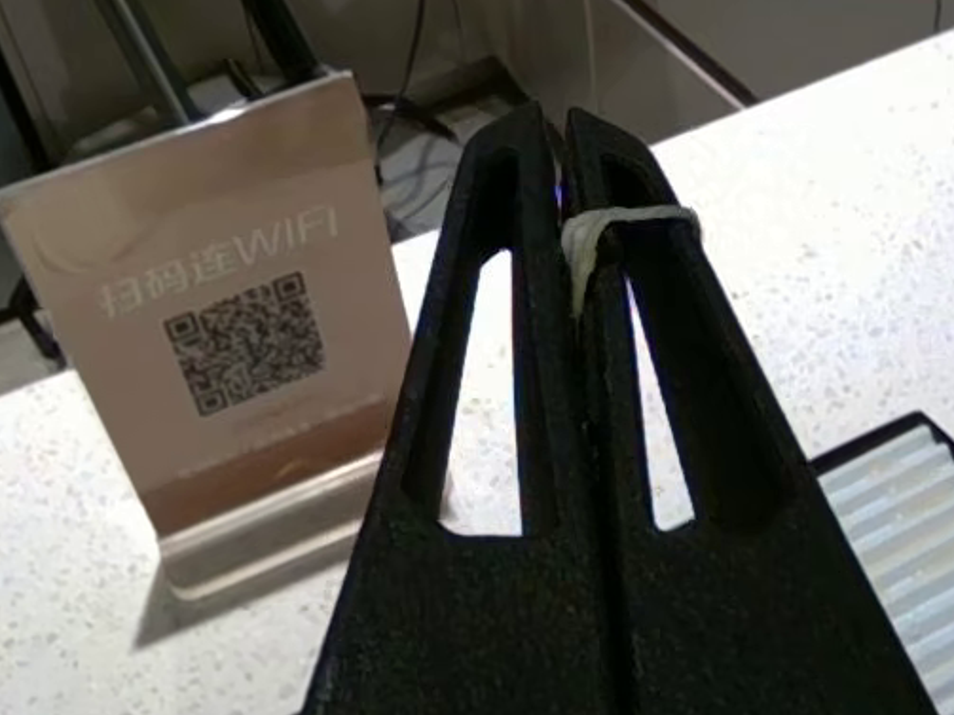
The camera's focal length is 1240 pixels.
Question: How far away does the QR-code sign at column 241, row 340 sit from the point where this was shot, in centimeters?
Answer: Maybe 38.4 cm.

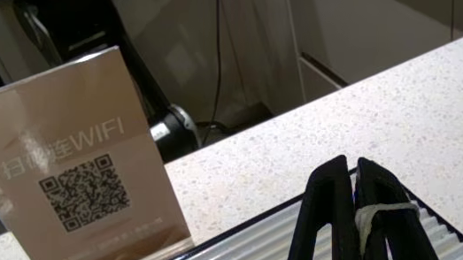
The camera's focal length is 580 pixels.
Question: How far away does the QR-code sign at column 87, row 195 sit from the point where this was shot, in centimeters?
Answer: Maybe 36.3 cm.

